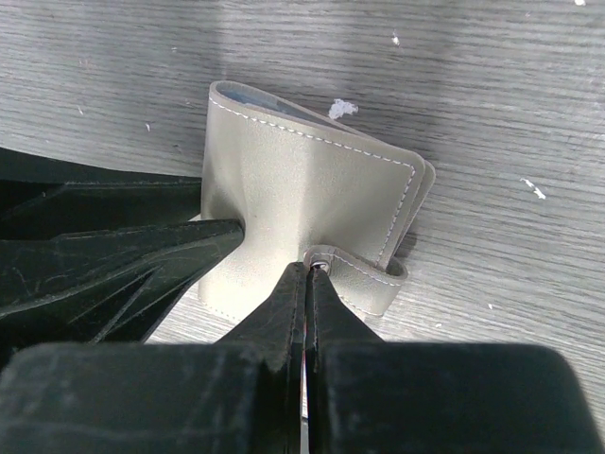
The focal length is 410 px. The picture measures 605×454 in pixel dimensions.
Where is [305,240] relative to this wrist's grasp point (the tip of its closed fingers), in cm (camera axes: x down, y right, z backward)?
(-1.2, 0.0, -0.3)

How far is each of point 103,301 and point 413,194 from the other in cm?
10.4

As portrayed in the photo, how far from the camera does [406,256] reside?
0.16 m

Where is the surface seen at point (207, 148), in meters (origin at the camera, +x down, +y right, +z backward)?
(-0.029, -0.034, -0.150)

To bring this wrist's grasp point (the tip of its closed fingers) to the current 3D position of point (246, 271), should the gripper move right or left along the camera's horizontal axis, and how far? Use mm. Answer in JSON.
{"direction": "left", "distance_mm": 25}

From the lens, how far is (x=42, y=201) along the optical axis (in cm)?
12.0

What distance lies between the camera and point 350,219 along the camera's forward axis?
14.1 cm

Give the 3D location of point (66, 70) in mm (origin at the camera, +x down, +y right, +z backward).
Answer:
(-64, -96, -168)

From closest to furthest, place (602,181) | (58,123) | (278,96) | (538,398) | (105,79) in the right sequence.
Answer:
(538,398) < (602,181) < (278,96) < (105,79) < (58,123)

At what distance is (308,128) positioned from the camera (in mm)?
129

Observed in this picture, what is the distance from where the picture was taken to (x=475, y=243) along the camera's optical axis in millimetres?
142

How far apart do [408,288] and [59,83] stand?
0.17 metres

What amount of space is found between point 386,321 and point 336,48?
11.3 cm

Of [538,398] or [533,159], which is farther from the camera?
[533,159]

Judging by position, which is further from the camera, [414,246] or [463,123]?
[414,246]

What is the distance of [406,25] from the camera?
113 millimetres

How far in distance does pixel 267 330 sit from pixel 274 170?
0.07 meters

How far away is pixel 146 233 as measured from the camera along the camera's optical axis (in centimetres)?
12.9

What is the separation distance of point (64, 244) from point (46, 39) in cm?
10.3

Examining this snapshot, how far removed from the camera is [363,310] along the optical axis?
15.7 centimetres

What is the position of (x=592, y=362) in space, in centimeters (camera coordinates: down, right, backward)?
(5.2, 11.0, -15.1)

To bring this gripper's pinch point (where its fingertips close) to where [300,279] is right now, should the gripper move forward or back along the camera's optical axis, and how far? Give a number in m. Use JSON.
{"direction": "back", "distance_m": 0.023}

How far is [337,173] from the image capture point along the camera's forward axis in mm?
134

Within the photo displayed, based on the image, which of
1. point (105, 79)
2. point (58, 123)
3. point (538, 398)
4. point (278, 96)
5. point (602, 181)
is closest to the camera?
point (538, 398)

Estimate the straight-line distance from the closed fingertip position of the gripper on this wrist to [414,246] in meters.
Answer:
0.04

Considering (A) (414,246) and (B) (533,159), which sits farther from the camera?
(A) (414,246)

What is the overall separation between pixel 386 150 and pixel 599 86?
0.191 ft
